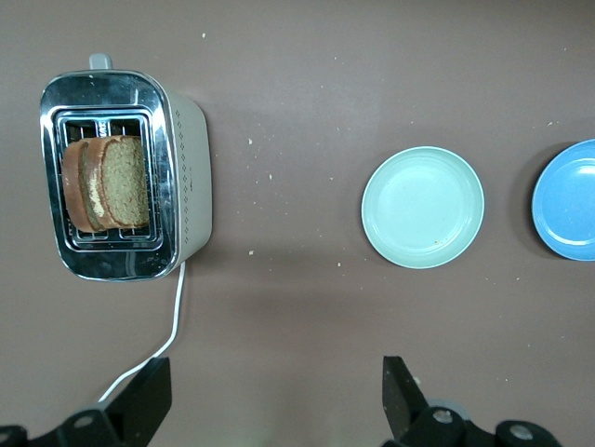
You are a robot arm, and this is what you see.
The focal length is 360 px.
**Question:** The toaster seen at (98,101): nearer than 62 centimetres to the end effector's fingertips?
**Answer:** yes

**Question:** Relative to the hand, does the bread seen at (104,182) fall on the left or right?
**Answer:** left

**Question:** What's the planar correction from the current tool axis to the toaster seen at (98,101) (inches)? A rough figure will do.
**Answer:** left by 9 inches, up by 7 inches

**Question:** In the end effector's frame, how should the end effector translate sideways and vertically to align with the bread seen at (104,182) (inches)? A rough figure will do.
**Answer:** left by 8 inches, up by 4 inches

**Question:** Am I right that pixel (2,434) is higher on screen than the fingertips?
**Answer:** no

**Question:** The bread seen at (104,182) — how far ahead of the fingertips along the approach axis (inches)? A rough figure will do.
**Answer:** approx. 9 inches

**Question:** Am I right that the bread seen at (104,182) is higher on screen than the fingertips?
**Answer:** yes

